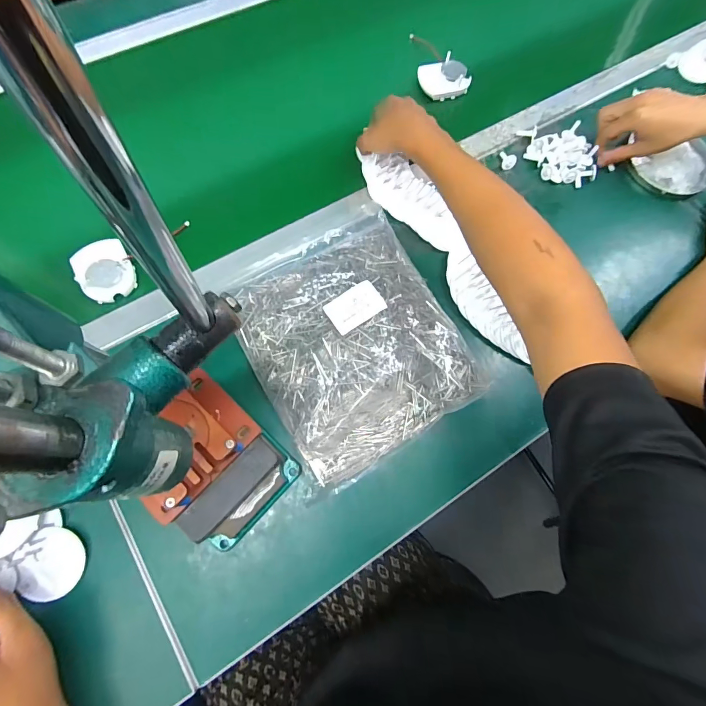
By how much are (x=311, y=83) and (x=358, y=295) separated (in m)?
0.407

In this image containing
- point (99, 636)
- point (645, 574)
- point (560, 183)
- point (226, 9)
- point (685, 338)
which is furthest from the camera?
point (226, 9)

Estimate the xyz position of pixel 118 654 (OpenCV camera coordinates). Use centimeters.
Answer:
(-21.3, 27.4, 34.9)

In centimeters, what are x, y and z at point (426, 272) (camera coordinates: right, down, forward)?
(9.3, -10.0, 48.2)

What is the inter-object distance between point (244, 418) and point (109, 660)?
0.249 meters

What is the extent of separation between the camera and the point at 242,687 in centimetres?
48.2

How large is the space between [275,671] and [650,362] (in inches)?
23.29

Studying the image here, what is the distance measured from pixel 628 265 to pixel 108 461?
0.609 m

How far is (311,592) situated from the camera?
38.4 cm

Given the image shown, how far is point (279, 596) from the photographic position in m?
0.379

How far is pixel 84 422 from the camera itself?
157mm

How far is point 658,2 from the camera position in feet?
3.828

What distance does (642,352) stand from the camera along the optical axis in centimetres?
43.2

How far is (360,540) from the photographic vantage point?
39.6 centimetres

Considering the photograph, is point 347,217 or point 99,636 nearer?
point 99,636

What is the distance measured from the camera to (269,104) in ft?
1.945

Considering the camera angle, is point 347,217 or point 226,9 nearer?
point 347,217

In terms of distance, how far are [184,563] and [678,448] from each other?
41.0cm

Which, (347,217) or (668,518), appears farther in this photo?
(347,217)

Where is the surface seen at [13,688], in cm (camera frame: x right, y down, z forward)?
(-26.2, 25.8, 29.6)

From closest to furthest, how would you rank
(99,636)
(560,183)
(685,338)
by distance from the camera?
(99,636)
(685,338)
(560,183)

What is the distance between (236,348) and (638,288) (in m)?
0.511

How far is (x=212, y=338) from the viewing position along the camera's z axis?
21.4cm
